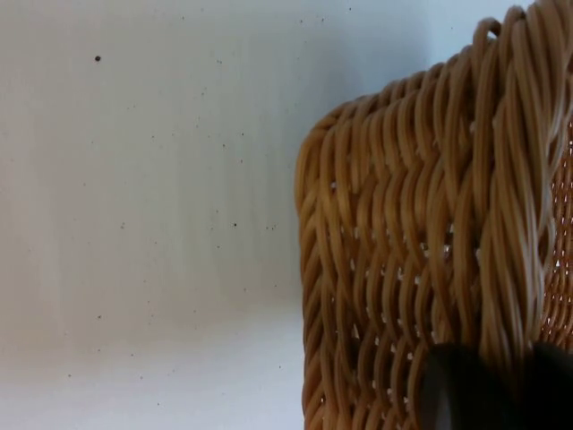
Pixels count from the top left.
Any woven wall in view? Yes
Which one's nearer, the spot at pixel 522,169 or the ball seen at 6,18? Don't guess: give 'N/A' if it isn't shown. N/A
